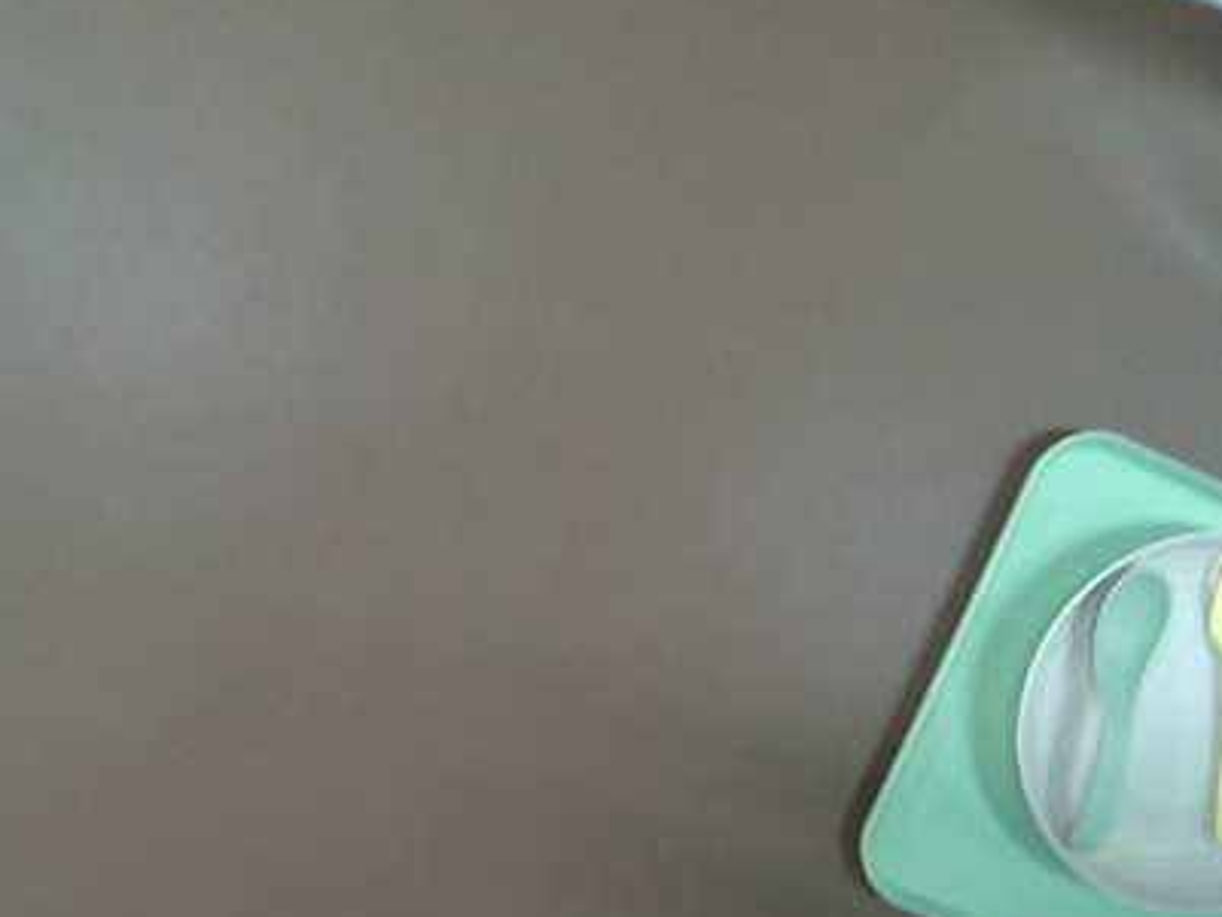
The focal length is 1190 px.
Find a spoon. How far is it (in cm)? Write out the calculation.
Position in the image: (1129, 623)
Edge pixels: (1073, 851), (1144, 570)
Size in pixels = sqrt((1144 - 1073)**2 + (851 - 570)**2) = 290 px
Physical size ~ 15.0 cm
Depth = focal length * physical size / size in pixels = 1190 * 15.0 / 290 = 61.6 cm
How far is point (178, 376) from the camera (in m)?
0.588
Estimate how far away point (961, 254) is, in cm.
59.7
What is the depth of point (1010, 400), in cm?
60.5
